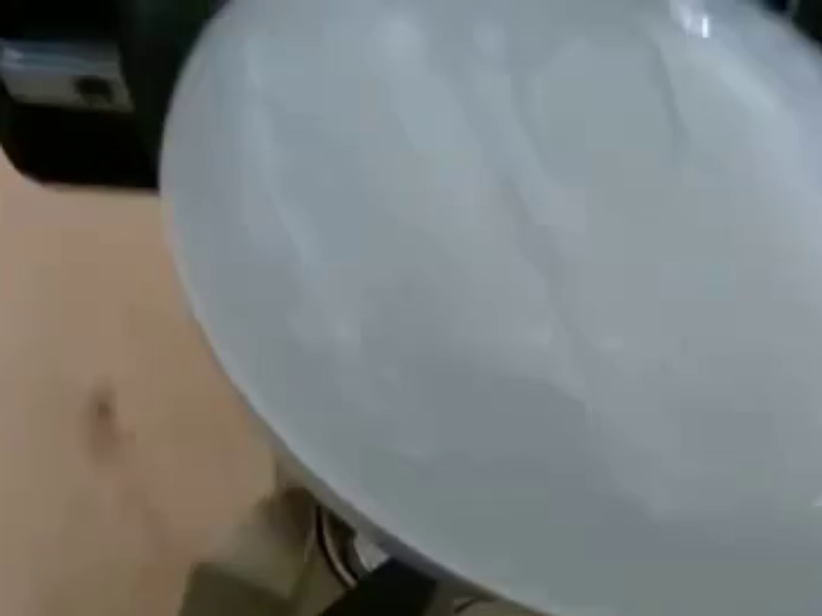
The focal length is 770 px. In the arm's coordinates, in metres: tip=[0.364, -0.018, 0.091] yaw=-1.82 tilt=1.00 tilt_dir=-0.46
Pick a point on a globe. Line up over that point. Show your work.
Globe: pixel (579, 308)
Spot straight below the gripper: (551, 548)
Offset right in the image ≈ -0.016 m, after correcting for the viewing angle (in raw pixels, the point is right of the landing spot)
Offset up in the image ≈ 0.001 m
Image right, in the arm's axes = (cos(yaw), sin(yaw)) = (cos(-1.82), sin(-1.82)) = (-0.247, -0.969)
Image up, in the arm's axes = (-sin(yaw), cos(yaw)) = (0.969, -0.247)
Move = offset right · image right + offset up · image up = -0.016 · (-0.247, -0.969) + 0.001 · (0.969, -0.247) = (0.005, 0.015) m
Target = tip + move = (0.364, -0.018) + (0.005, 0.015) = (0.369, -0.003) m
Length of the move = √(0.005² + 0.015²) = 0.016 m
Lined up to begin with (within 0.02 m)? 0.016 < 0.02, so yes
